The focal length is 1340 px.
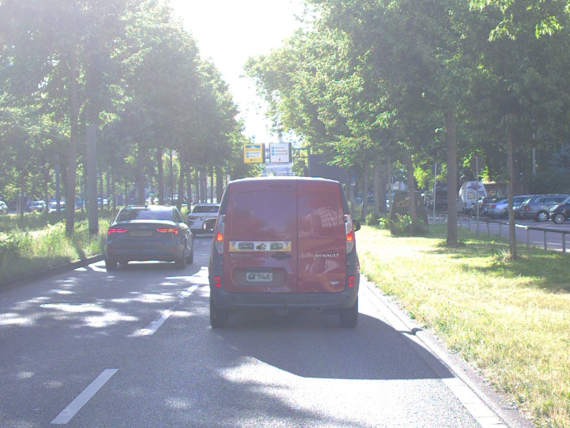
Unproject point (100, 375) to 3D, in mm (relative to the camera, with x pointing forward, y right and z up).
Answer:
(11440, -1570, -1369)

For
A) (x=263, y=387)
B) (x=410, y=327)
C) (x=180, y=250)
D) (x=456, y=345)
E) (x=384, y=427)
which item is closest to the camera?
(x=384, y=427)

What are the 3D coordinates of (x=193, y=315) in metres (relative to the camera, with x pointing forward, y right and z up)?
(17.39, -1.19, -1.31)

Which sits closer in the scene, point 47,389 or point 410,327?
point 47,389

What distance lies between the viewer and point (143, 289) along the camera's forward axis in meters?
22.4

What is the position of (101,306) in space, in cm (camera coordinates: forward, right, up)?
(1861, -255, -127)

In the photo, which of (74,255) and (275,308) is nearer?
(275,308)

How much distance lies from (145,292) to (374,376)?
10.3m

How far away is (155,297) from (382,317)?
189 inches

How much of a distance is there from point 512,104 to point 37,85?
13940 millimetres

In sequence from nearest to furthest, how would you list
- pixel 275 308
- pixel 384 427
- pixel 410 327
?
pixel 384 427
pixel 275 308
pixel 410 327

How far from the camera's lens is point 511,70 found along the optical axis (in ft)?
93.8

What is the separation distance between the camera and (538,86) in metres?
27.7

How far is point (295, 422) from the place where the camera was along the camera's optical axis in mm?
9109

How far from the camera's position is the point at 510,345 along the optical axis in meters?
12.7

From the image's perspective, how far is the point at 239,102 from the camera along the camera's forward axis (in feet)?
226

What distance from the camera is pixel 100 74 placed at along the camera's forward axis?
1526 inches

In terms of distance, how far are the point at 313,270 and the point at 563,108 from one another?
1399cm

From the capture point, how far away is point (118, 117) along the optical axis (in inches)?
1598

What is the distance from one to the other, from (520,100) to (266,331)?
14721 millimetres

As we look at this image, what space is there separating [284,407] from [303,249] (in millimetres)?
4980

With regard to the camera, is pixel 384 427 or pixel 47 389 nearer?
pixel 384 427

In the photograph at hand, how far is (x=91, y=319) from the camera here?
660 inches
